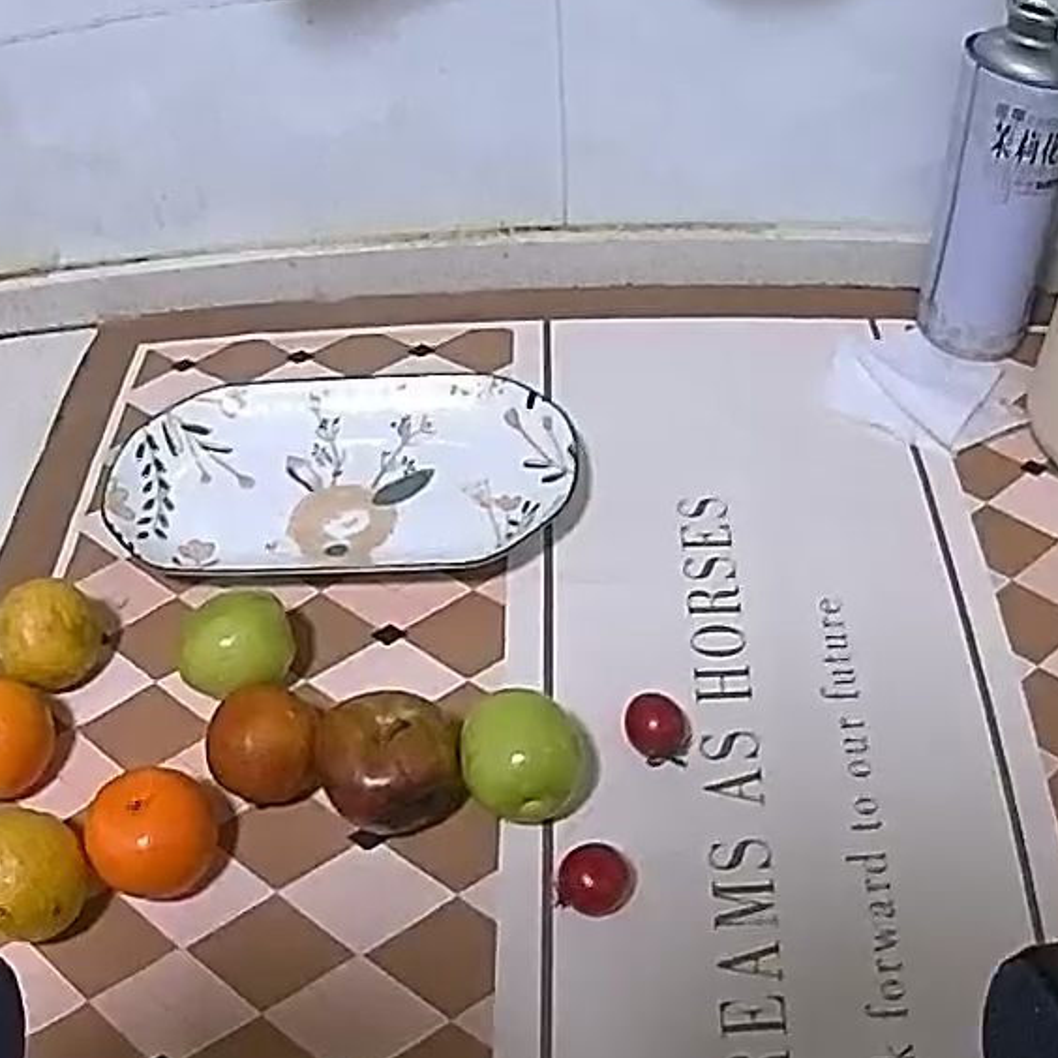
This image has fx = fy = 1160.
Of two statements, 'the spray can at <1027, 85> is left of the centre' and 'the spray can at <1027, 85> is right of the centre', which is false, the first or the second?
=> the first
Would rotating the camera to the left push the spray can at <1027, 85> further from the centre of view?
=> yes
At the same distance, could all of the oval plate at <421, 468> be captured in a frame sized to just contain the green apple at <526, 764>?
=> no
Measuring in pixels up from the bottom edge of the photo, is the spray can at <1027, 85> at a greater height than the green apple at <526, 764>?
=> yes
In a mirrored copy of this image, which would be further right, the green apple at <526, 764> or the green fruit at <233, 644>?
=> the green fruit
